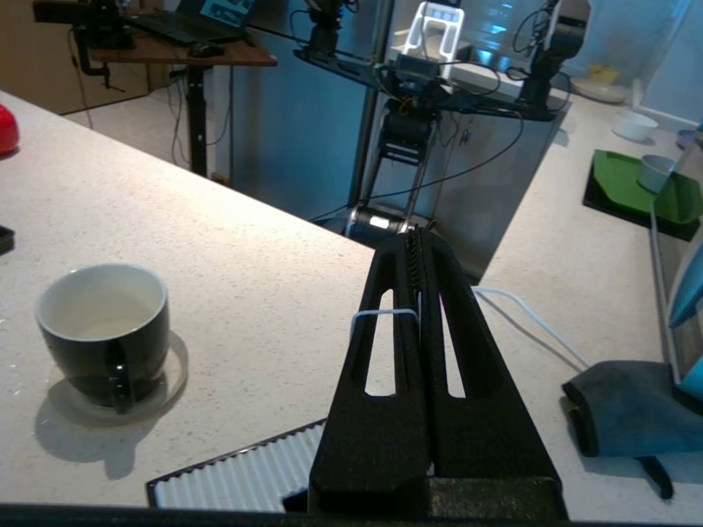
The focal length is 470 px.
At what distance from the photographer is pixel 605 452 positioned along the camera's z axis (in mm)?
410

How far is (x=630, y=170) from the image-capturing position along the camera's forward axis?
1014 mm

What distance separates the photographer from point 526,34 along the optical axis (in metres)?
1.773

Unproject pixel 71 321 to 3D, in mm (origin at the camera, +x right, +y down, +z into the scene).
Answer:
(-221, 46, 383)

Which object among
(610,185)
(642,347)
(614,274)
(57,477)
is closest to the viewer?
(57,477)

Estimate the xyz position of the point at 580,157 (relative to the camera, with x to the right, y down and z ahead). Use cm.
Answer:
(53.3, -24.7, 107.1)

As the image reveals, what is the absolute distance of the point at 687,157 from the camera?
0.789 metres

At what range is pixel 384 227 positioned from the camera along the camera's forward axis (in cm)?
136.8

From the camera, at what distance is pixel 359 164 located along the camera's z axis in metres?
1.810

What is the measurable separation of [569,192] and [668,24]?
96.0cm

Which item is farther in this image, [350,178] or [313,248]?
[350,178]

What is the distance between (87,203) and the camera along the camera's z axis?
0.643 metres

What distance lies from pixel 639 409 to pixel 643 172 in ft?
2.243

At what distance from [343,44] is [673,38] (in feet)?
3.329

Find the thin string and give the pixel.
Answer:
[400,312]

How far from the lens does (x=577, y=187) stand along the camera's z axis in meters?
0.936

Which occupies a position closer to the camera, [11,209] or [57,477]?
[57,477]

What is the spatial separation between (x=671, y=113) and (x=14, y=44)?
2979 millimetres
